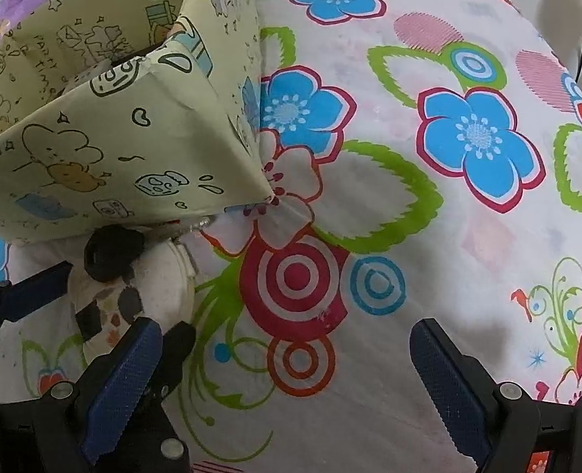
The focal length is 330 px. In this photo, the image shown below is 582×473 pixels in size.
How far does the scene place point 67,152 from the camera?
0.09 metres

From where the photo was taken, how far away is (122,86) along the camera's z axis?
75 millimetres

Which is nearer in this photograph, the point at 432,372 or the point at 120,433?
the point at 120,433

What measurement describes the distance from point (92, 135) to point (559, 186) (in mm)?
225

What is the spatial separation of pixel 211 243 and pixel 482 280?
0.437 ft

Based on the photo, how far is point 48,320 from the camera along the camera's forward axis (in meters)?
0.16

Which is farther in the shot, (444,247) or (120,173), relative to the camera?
(444,247)

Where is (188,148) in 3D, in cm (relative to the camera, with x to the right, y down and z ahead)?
(-3.4, -2.9, 10.2)

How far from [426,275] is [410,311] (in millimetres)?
18

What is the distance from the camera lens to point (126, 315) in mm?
146

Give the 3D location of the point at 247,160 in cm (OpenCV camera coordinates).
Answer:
(-1.6, -2.9, 12.0)

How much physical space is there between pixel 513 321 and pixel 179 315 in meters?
0.16

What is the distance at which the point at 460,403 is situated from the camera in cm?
7.1

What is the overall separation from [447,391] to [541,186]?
13.5 centimetres

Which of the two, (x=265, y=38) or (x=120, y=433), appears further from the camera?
(x=265, y=38)

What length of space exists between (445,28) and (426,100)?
0.09 metres

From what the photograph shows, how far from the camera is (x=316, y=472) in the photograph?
4.61 inches

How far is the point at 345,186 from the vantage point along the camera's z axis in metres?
0.16

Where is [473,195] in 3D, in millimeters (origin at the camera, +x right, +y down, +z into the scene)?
(93, -20, 147)

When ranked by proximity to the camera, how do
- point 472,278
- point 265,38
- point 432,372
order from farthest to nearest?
point 265,38 → point 472,278 → point 432,372

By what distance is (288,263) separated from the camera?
15.1 cm

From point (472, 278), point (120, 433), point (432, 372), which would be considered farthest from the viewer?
point (472, 278)

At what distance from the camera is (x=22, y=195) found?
114 mm
